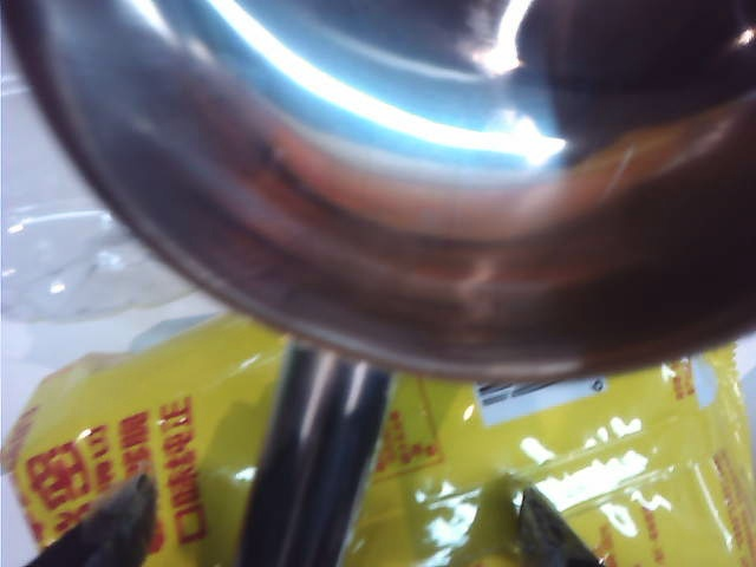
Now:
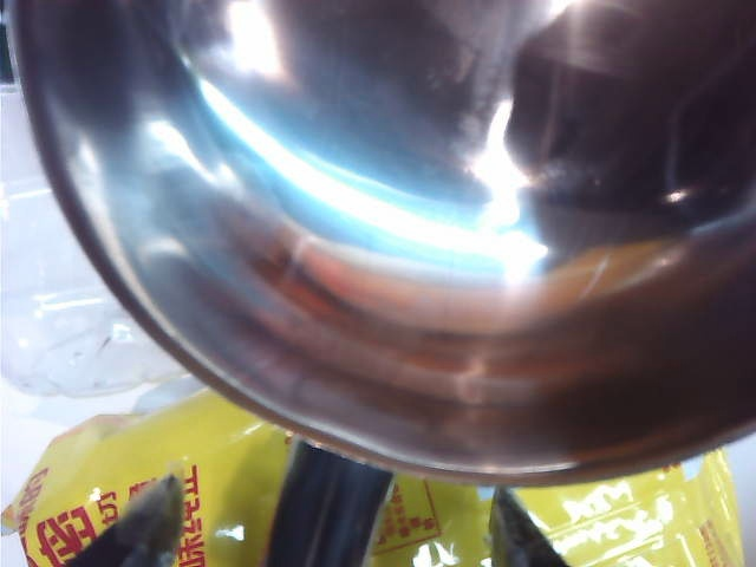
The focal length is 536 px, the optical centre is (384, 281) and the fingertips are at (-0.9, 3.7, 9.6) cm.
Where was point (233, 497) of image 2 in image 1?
[228, 431]
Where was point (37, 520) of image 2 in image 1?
[26, 456]
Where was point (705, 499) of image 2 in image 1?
[719, 428]
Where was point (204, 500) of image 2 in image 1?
[198, 432]
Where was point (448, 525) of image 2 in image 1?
[450, 450]
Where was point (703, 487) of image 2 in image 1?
[717, 415]
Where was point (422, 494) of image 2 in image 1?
[423, 419]
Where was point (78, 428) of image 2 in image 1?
[68, 366]
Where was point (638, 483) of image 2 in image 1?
[650, 410]
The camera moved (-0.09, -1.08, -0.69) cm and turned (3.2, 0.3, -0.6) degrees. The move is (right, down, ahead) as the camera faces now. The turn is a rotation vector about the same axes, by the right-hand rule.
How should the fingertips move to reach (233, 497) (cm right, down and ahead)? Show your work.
Same point in image 1: (228, 431)
Lens distortion: small
With the camera's turn undone = (228, 431) rotated by (-3.2, -0.3, 0.6) degrees = (220, 462)
Parallax in y = 462 - 497 = -35 px
Pixels from centre = 462 - 281 = 181 px
Depth = (focal length * move down - pixels from centre * move ahead) / parallax = (536 * (-1.08) - 181 * (-0.69)) / (-35) = (-578.88 - (-124.89)) / (-35) = -453.99 / (-35) = 13.0 cm
Right of the camera = (x - centre x) * depth / focal length = (233 - 384) * 13.0 / 536 = -3.7 cm
Down from the camera = (y - centre y) * depth / focal length = (497 - 281) * 13.0 / 536 = 5.2 cm
From the fingertips = (right, down, depth) - fingertips = (-3.7, 5.2, 13.0) - (-0.9, 3.7, 9.6) = (-2.8, 1.5, 3.4) cm
Would the fingertips close on that exact spot? no
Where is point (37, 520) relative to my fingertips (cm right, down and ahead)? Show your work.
Same point in image 1: (26, 456)
Lens distortion: small
With the camera's turn undone = (26, 456) rotated by (-3.2, -0.3, 0.6) degrees = (13, 487)
Parallax in y = 487 - 520 = -33 px
Pixels from centre = 487 - 281 = 206 px
Depth = (focal length * move down - pixels from centre * move ahead) / parallax = (536 * (-1.08) - 206 * (-0.69)) / (-33) = (-578.88 - (-142.14)) / (-33) = -436.74 / (-33) = 13.2 cm
Right of the camera = (x - centre x) * depth / focal length = (37 - 384) * 13.2 / 536 = -8.5 cm
Down from the camera = (y - centre y) * depth / focal length = (520 - 281) * 13.2 / 536 = 5.9 cm
From the fingertips = (right, down, depth) - fingertips = (-8.5, 5.9, 13.2) - (-0.9, 3.7, 9.6) = (-7.6, 2.2, 3.6) cm
Would the fingertips close on that exact spot? no
